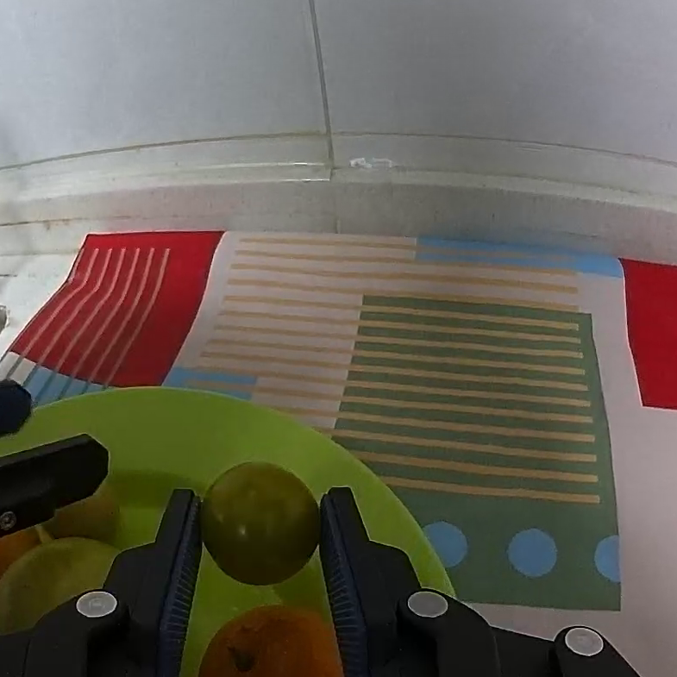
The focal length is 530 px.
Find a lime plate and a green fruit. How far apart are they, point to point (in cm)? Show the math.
Lime plate: pixel (165, 431), depth ≈ 18.8 cm
Green fruit: pixel (260, 534), depth ≈ 10.3 cm
Difference in the image plane ≈ 3.5 cm
Depth difference = 18.8 − 10.3 = 8.5 cm
Straight-line distance = √(difference in the image plane² + depth difference²) = √(3.5² + 8.5²) = 9.2 cm
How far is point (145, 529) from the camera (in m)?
0.174
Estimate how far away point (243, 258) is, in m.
0.264
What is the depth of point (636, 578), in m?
0.130
